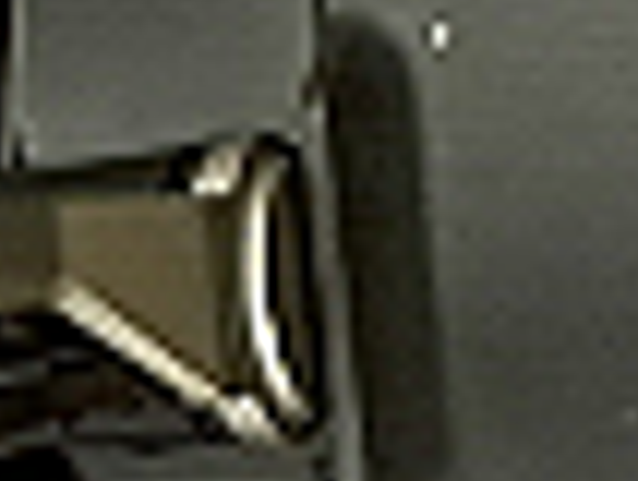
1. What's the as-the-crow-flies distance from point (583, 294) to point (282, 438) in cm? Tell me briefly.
Just about 12.4 cm.
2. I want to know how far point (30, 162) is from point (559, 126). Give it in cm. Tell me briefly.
Around 26.9 cm, point to point.
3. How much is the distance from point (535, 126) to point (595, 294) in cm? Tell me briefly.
I get 6.8 cm.
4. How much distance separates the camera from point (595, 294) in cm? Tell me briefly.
Depth: 42.9 cm.
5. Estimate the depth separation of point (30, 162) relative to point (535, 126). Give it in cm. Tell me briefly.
Roughly 11.8 cm farther from the camera.
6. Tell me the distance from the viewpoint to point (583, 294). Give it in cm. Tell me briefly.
Looks like 43.0 cm.
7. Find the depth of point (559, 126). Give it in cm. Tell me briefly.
It's roughly 44.1 cm from the lens.
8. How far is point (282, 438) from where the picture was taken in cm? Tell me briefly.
Roughly 40.6 cm from the viewpoint.
